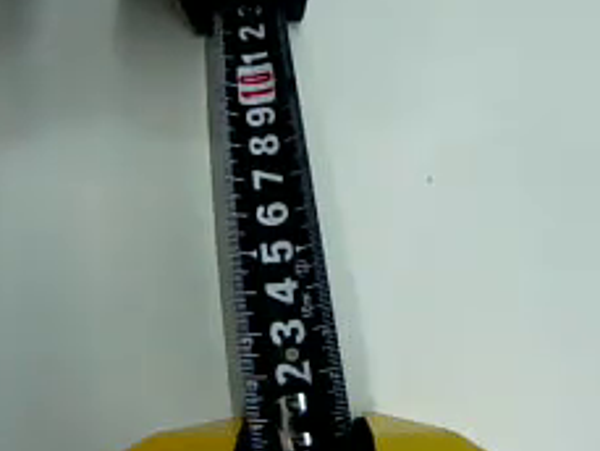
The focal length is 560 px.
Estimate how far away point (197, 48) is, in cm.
17.9
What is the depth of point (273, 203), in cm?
13.7
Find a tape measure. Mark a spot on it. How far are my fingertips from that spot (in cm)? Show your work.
Where the fingertips would meet: at (304, 414), depth: about 12.5 cm
Tape measure: at (276, 289), depth: about 12.8 cm
Forward = object depth - fingertip depth = 12.8 - 12.5 = 0.3 cm
Right of the fingertips: about -0.7 cm
Down from the fingertips: about -3.1 cm
Total distance = sqrt(forward^2 + right^2 + down^2) = sqrt(0.3^2 + (-0.7)^2 + (-3.1)^2) = 3.2 cm
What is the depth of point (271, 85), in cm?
15.2
